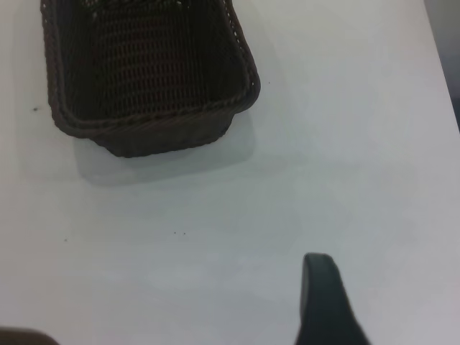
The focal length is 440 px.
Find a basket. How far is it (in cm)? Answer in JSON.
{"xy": [151, 77], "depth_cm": 52.4}
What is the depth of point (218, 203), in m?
0.47
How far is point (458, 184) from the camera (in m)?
0.51
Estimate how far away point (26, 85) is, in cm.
52.8
